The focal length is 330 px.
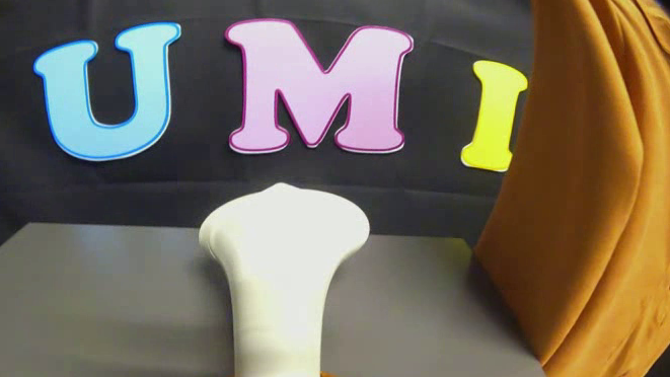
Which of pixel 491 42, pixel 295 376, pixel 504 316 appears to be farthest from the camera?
pixel 491 42

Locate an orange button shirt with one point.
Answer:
(609, 203)

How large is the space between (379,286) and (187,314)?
147 mm

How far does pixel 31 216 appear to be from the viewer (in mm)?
553

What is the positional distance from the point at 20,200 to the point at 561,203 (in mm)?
951

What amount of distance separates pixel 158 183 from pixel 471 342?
64.2cm

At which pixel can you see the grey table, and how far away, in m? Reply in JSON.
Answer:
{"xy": [72, 324], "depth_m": 0.166}

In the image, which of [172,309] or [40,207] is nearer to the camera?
[172,309]

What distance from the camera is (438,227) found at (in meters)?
0.836

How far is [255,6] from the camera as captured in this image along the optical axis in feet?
1.764

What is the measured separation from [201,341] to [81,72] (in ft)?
2.121

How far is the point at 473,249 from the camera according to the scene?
0.303 metres

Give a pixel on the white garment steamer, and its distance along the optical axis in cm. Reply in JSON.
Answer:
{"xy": [283, 294], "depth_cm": 13.8}

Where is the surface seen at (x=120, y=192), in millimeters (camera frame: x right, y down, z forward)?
(-452, -10, 604)

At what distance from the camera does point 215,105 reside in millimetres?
593

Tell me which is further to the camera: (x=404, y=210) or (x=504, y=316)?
(x=404, y=210)

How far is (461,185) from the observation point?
0.800 metres

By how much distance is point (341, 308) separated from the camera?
0.719 ft

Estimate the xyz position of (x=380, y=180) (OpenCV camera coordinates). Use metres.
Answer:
(0.102, -0.021, 0.739)

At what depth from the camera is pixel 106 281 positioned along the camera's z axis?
8.59 inches
